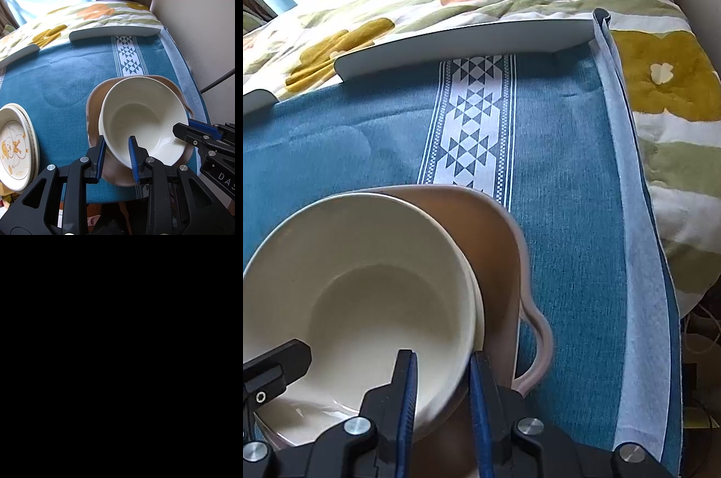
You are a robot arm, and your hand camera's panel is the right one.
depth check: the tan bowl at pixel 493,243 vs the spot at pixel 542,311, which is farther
spot at pixel 542,311
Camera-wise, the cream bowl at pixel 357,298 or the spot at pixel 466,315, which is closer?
spot at pixel 466,315
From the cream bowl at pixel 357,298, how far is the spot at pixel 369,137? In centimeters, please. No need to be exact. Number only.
17
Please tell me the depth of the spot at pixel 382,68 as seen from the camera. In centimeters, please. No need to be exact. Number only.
30
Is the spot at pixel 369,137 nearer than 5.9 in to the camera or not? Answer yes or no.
No.
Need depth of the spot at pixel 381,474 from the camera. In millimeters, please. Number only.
56
